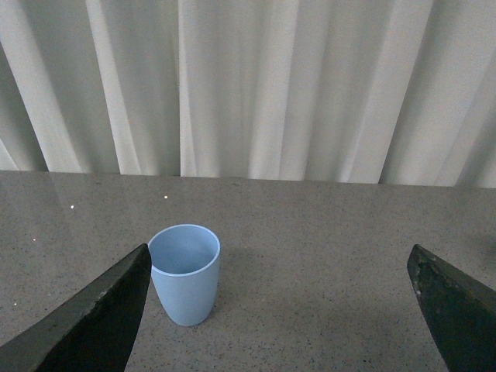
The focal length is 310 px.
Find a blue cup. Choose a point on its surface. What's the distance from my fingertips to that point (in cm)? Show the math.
Where the fingertips would meet: at (274, 255), depth ≈ 10.2 cm
Blue cup: at (184, 251), depth ≈ 39.1 cm
Ahead = object depth - fingertip depth = 39.1 - 10.2 = 28.9 cm
Right of the fingertips ≈ -8.8 cm
Down from the fingertips ≈ 5.6 cm
Distance = √(ahead² + right² + down²) = √(28.9² + (-8.8)² + 5.6²) = 30.7 cm
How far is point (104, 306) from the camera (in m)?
0.072
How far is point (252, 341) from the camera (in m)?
0.362
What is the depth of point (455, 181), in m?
0.693
